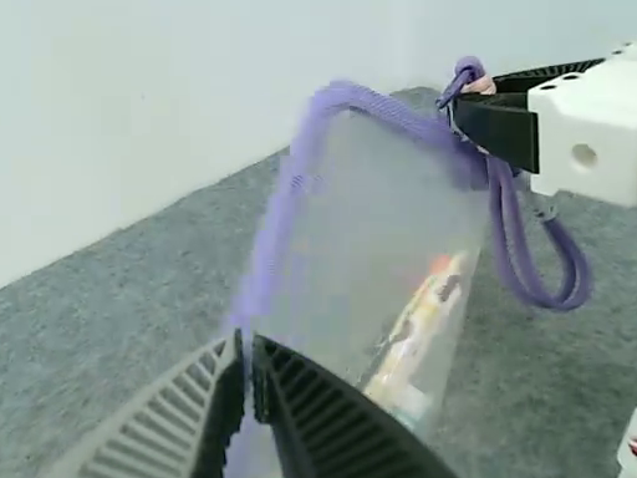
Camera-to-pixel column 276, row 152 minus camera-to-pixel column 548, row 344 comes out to three hundred twenty-eight millimetres.
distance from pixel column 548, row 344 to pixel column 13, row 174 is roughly four hundred sixty-nine millimetres
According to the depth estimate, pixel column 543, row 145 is two hundred five millimetres from the camera.
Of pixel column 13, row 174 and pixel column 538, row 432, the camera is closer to pixel column 538, row 432.
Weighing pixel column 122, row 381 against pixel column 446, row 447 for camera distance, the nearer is pixel column 446, row 447.
